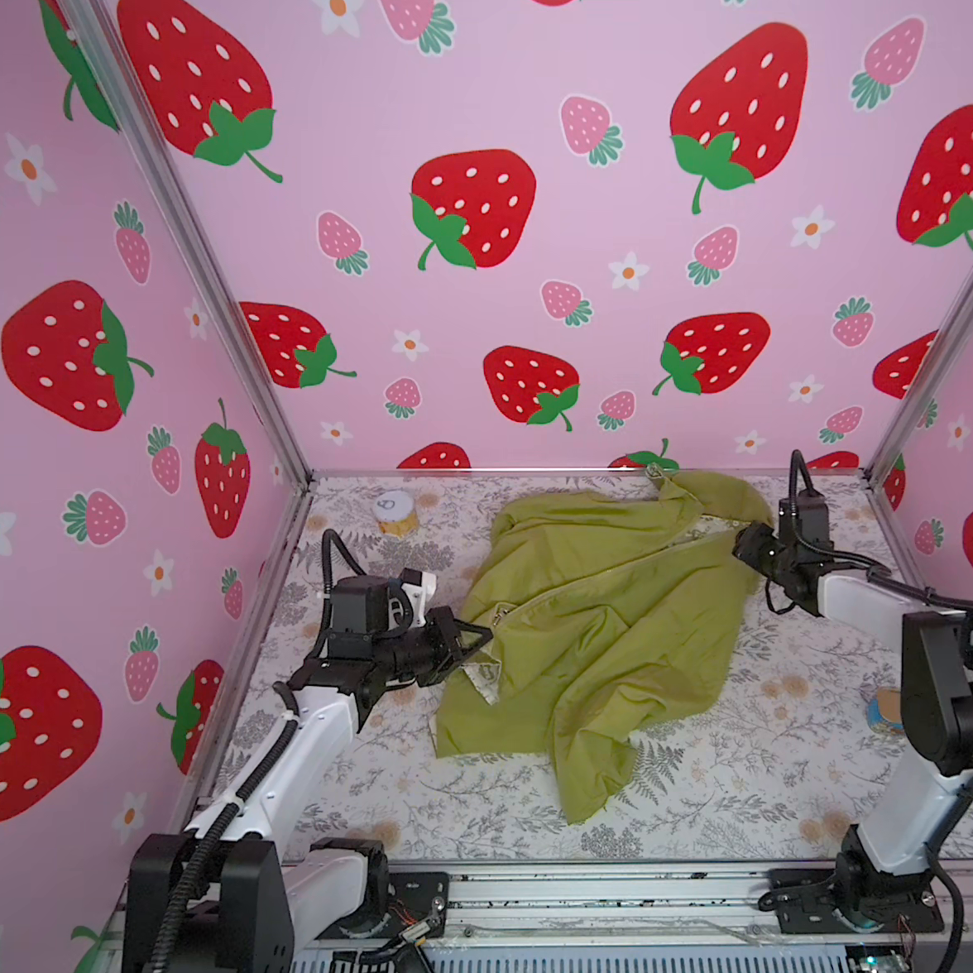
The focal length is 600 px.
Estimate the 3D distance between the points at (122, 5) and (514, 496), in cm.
85.1
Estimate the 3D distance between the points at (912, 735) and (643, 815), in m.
0.410
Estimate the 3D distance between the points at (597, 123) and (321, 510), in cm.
81.7
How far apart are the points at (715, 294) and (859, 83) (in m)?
0.310
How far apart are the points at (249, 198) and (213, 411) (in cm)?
33.2
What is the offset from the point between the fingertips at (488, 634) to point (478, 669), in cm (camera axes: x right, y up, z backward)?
-2.5, -6.9, -8.9
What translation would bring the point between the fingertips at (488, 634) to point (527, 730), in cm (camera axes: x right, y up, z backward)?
5.1, -15.0, -5.2
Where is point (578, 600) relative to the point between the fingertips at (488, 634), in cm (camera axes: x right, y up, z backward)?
12.9, 2.8, -16.0
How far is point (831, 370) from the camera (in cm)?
109.7
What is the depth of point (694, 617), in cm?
98.7
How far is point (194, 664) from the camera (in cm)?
92.6
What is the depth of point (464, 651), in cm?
77.1
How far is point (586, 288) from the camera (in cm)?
98.2
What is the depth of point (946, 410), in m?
1.068
